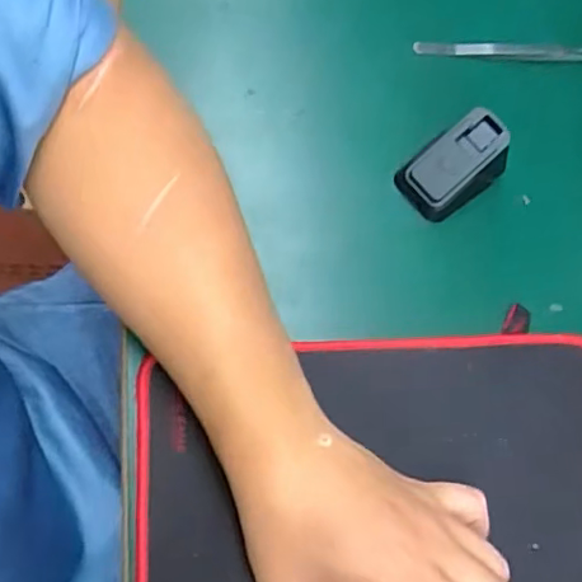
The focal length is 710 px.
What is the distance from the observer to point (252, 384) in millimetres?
348

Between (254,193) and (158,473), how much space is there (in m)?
0.170

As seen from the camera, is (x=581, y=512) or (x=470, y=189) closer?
(x=581, y=512)

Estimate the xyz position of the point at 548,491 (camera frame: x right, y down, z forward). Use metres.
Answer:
(0.142, 0.110, 0.387)

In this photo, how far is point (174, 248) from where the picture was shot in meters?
0.346

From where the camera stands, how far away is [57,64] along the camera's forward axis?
319mm

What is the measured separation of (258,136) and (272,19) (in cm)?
8.8

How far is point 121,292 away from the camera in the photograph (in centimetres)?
35.3

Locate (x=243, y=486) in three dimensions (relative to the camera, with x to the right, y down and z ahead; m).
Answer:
(-0.023, 0.094, 0.342)

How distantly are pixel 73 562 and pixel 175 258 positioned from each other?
0.663ft

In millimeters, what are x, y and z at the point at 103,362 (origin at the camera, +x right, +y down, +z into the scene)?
(-140, 54, 534)

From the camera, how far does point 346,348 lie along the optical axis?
40.3 cm

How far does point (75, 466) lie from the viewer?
18.29 inches

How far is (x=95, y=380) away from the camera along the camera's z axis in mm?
525

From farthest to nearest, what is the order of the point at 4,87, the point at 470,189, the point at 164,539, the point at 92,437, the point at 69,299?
the point at 69,299 > the point at 92,437 > the point at 470,189 > the point at 164,539 > the point at 4,87

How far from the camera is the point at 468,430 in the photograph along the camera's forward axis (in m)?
0.396

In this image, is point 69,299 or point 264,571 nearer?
point 264,571

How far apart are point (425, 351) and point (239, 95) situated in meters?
0.197

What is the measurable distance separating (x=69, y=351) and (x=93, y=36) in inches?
10.18

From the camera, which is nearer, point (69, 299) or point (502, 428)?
point (502, 428)

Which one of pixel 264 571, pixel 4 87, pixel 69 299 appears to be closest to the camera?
pixel 4 87

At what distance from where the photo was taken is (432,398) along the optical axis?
15.75 inches

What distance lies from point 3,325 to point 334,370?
274 mm
